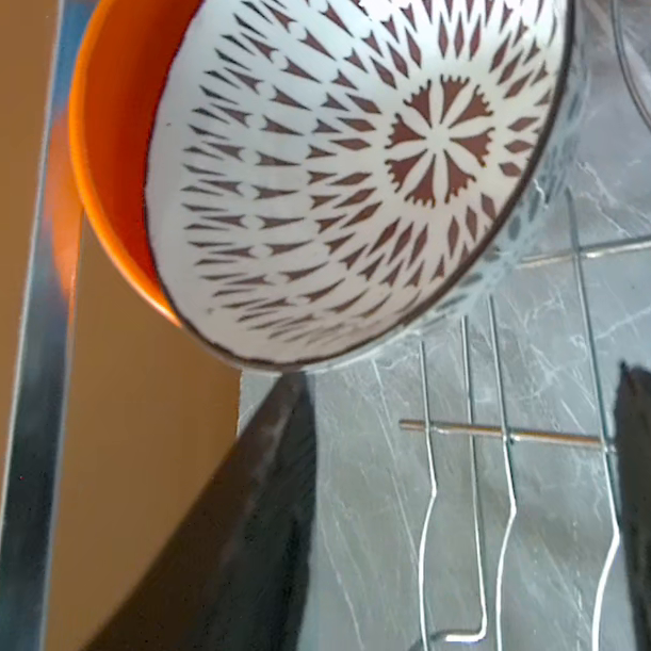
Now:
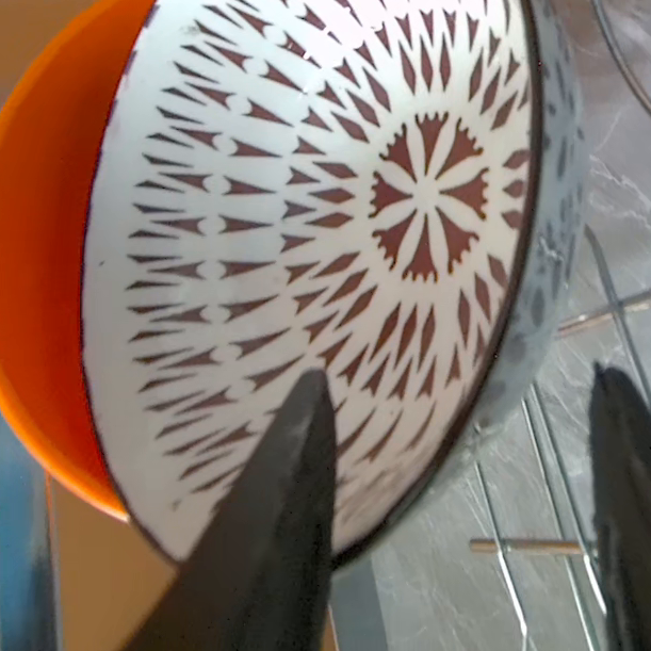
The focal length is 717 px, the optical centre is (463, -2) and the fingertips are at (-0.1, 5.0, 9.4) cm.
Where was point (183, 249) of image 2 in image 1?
[231, 133]
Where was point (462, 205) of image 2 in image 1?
[467, 152]
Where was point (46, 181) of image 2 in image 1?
[135, 47]
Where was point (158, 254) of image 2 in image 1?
[211, 131]
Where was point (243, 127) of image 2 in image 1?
[296, 50]
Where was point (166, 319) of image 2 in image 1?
[211, 182]
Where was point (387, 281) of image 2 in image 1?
[391, 200]
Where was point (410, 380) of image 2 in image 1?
[400, 274]
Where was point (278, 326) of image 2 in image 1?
[296, 214]
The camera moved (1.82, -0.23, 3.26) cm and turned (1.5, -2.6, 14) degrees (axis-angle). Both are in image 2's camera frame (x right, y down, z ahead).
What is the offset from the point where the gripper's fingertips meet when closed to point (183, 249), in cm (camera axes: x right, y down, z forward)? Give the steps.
Match in image 1: (231, 133)
Lens distortion: small
With the camera's turn undone = (231, 133) rotated by (-1.5, 2.6, -14) degrees = (306, 199)
Disparity in x = 306 − 183 = 123 px
Pixels from centre = 306 − 463 = -157 px
Depth = (focal length × move right − pixels from centre × move ahead) / disparity = (717 × 1.82 − (-157) × 3.26) / 123 = (1304.94 − (-511.82)) / 123 = 1816.76 / 123 = 14.8 cm
Right of the camera ≈ -5.7 cm
Down from the camera ≈ 4.8 cm
From the fingertips = (right, down, depth) − fingertips = (-5.7, 4.8, 14.8) − (-0.1, 5.0, 9.4) = (-5.6, -0.2, 5.4) cm
Between the fingers? no
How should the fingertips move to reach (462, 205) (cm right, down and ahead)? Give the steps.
Match in image 1: (467, 152)
Lens distortion: small
With the camera's turn undone = (467, 152) rotated by (-1.5, 2.6, -14) degrees = (539, 162)
Disparity in x = 539 − 462 = 77 px
Pixels from centre = 539 − 463 = 76 px
Depth = (focal length × move right − pixels from centre × move ahead) / disparity = (717 × 1.82 − 76 × 3.26) / 77 = (1304.94 − 247.76) / 77 = 1057.18 / 77 = 13.7 cm
Right of the camera ≈ 0.0 cm
Down from the camera ≈ 3.7 cm
From the fingertips = (right, down, depth) − fingertips = (0.0, 3.7, 13.7) − (-0.1, 5.0, 9.4) = (0.1, -1.3, 4.3) cm
Between the fingers? no
